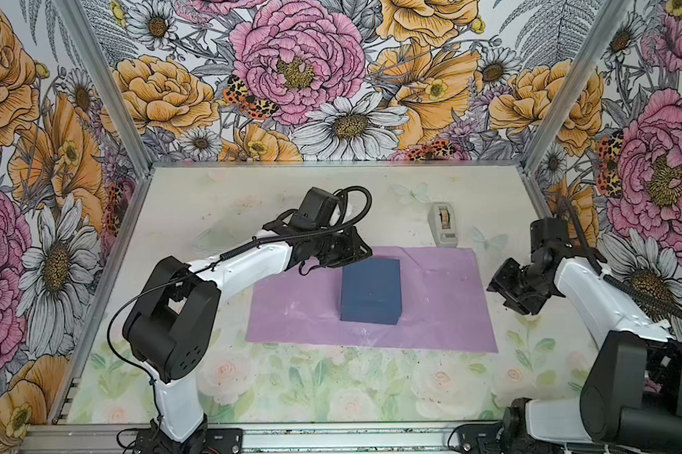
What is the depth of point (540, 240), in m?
0.735
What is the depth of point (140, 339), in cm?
49.6
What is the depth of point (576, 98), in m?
1.069
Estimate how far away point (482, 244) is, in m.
1.066
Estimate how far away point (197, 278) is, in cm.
51.6
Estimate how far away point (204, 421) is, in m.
0.665
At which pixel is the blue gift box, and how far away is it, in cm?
(371, 291), 88.9 cm
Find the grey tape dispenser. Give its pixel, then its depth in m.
(441, 214), 1.060 m
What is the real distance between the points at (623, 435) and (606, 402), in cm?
3.2
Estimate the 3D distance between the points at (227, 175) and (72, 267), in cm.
47.5
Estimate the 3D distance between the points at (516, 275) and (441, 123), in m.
0.558
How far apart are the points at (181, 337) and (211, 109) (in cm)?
79.1
